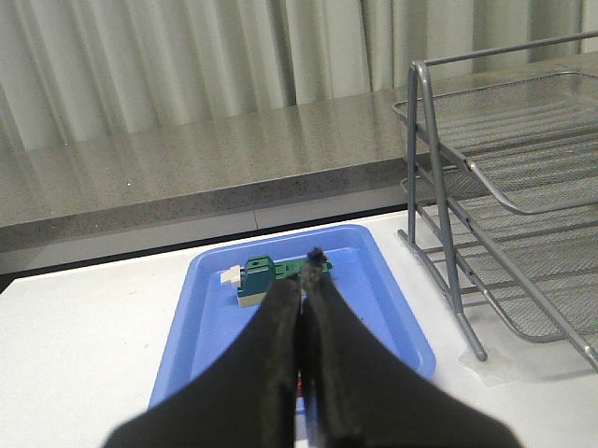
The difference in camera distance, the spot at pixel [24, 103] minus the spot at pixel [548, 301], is 0.846 metres.
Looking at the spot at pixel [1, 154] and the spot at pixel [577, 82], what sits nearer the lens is the spot at pixel [577, 82].
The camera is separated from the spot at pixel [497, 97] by 0.638 metres.
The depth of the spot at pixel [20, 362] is 0.536 metres.
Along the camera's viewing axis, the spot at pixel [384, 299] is 0.502 metres out.
